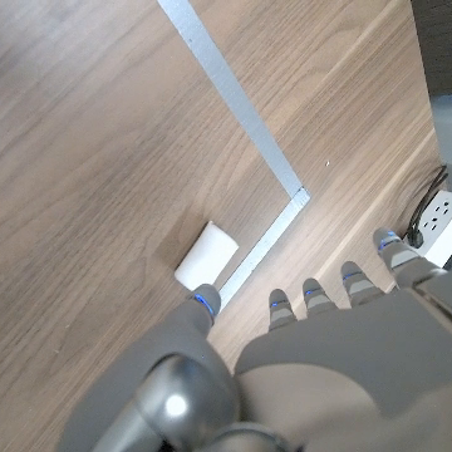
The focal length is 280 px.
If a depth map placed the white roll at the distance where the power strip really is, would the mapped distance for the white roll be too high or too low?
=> Too high.
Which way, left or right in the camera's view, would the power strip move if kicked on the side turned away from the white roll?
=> Left.
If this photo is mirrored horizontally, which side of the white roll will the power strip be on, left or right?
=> Left.
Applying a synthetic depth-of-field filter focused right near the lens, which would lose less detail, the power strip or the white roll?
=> The white roll.
